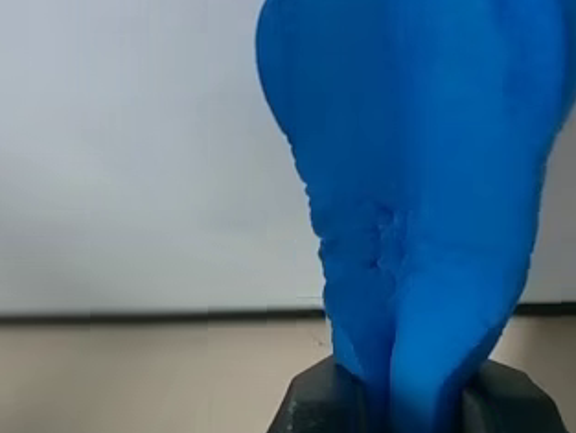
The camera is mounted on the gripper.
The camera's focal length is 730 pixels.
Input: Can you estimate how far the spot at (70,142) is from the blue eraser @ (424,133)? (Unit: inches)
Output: about 2.4 in
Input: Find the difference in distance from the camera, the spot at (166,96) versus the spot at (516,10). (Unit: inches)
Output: about 1.2 in
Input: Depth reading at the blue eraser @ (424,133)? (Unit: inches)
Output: about 3.3 in
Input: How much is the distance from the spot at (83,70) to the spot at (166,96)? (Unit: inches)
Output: about 0.5 in
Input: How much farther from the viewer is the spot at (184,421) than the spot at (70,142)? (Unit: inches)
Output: about 1.4 in
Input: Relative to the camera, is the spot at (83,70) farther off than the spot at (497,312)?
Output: yes
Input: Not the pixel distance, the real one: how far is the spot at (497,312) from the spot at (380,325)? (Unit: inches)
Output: about 0.5 in
